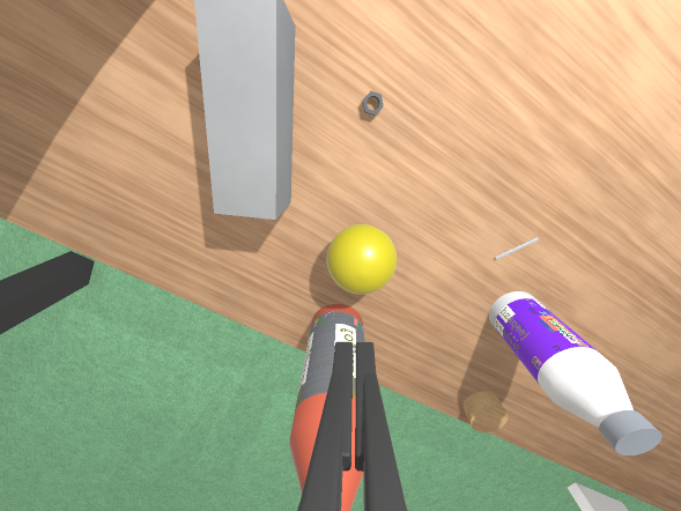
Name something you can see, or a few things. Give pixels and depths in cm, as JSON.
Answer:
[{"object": "ball", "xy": [361, 259], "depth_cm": 21.7}, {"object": "bottle", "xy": [313, 392], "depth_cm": 21.0}, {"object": "nut", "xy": [379, 103], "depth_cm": 21.6}, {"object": "block", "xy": [246, 93], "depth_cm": 17.2}, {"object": "cylinder", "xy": [485, 412], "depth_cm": 35.0}]

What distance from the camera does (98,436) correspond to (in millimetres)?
1774

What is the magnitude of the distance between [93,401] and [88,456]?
573mm

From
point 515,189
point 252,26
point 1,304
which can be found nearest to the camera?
point 252,26

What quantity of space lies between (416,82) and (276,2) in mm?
121

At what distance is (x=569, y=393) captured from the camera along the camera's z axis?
0.20m

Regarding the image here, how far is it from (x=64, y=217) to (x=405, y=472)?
2393mm

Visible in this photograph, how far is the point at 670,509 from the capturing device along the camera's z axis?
494 mm

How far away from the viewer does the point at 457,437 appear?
67.89 inches

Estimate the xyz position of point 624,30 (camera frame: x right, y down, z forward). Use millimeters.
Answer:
(231, -182, 196)

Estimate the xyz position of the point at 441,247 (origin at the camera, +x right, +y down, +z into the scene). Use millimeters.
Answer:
(111, -9, 279)

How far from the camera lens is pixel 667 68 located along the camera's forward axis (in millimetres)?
205

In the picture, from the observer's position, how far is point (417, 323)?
1.054ft

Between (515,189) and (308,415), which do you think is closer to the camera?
(308,415)

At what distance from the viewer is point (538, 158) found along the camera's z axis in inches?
9.37

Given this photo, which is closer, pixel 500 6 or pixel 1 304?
pixel 500 6

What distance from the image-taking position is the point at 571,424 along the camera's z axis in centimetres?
39.5

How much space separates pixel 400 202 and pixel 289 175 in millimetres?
111
